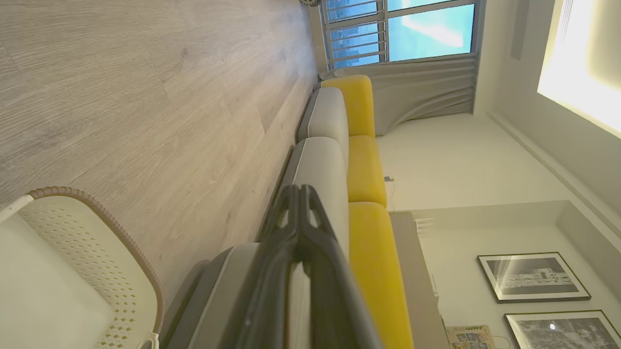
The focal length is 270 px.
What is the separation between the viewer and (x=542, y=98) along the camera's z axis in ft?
9.000

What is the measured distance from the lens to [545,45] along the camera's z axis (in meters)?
2.607

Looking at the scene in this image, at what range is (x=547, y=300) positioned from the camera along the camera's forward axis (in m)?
1.913

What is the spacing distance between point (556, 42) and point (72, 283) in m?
3.675

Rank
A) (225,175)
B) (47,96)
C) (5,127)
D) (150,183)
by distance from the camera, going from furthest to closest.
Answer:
(225,175), (150,183), (47,96), (5,127)

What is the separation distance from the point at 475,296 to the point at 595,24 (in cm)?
254.6

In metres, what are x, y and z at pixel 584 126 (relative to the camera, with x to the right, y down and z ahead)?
(2.421, -0.423, 2.289)

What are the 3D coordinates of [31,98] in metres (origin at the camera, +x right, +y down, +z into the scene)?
(-0.446, -0.121, 0.397)

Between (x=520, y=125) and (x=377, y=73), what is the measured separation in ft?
5.925

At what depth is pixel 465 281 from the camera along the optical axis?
2119mm

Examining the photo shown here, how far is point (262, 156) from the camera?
1.403 m

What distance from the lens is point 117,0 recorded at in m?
0.560

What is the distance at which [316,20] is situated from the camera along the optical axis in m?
3.301

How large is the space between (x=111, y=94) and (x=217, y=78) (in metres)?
0.478

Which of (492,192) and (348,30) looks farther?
(348,30)

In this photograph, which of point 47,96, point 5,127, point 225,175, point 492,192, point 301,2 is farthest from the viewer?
point 301,2

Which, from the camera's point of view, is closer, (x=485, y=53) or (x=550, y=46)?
(x=550, y=46)

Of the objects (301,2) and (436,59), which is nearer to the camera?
(301,2)

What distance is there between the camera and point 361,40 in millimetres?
3607

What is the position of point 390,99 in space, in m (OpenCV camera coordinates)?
(1.068, -1.016, 3.584)

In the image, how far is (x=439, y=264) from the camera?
226.5cm

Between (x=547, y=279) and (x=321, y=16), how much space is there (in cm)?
356.0

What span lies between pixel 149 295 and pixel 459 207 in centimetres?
249.3
